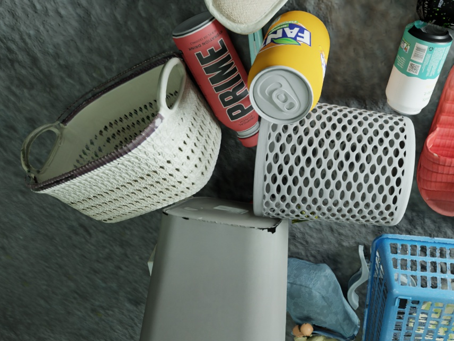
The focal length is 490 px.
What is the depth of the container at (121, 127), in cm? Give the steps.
Edges: (31, 189), (201, 95)
Real size ≈ 25.7 cm
Size in the image = √((201 − 31)² + (189 − 95)²) = 194 px
Distance from the camera = focal length × real size ÷ size in the image = 490 × 25.7 ÷ 194 = 64.9 cm
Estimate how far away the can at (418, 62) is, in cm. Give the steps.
Edges: (432, 24), (400, 113)
Real size ≈ 11.2 cm
Size in the image = √((432 − 400)² + (113 − 24)²) = 95 px
Distance from the camera = focal length × real size ÷ size in the image = 490 × 11.2 ÷ 95 = 57.8 cm
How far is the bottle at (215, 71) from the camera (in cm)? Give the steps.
Edges: (189, 18), (256, 143)
Real size ≈ 18.3 cm
Size in the image = √((256 − 189)² + (143 − 18)²) = 142 px
Distance from the camera = focal length × real size ÷ size in the image = 490 × 18.3 ÷ 142 = 63.1 cm
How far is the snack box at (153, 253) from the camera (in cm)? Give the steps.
Edges: (187, 197), (149, 274)
Real size ≈ 13.6 cm
Size in the image = √((187 − 149)² + (274 − 197)²) = 86 px
Distance from the camera = focal length × real size ÷ size in the image = 490 × 13.6 ÷ 86 = 77.5 cm
